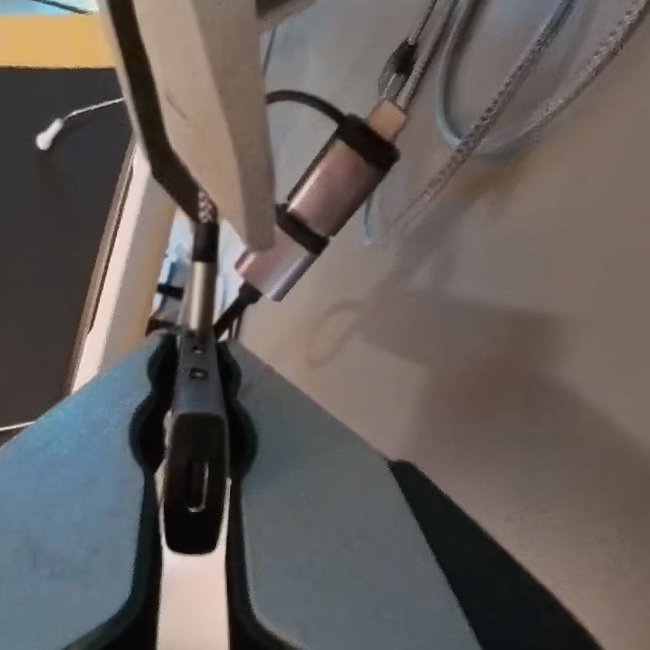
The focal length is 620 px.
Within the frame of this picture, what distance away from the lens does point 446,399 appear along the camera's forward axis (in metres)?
0.186

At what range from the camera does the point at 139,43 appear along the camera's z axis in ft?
0.499

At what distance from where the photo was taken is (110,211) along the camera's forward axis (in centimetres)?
37.9

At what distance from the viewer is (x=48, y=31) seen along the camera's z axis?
16.98 inches

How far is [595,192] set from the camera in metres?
0.161

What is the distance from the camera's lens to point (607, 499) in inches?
5.09

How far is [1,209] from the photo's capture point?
0.391 meters

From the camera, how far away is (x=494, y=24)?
0.752ft
